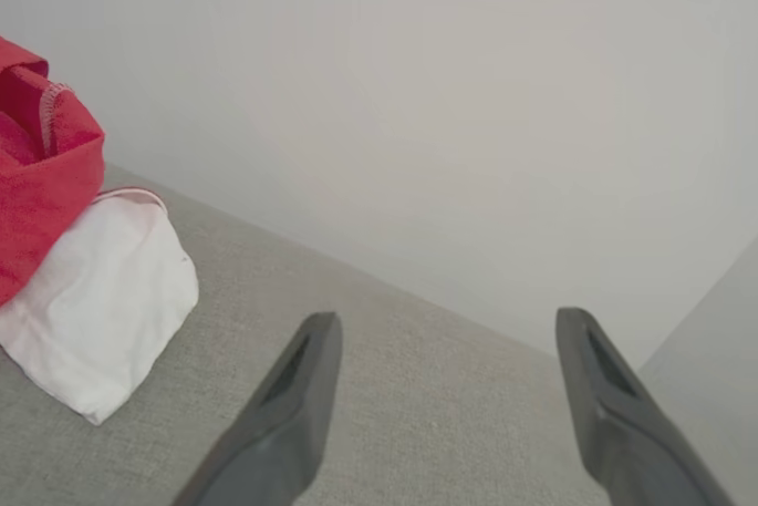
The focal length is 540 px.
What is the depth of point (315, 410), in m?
0.084
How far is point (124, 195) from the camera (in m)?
0.284
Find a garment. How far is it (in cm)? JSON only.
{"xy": [86, 326], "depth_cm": 24.4}
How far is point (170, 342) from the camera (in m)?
0.288
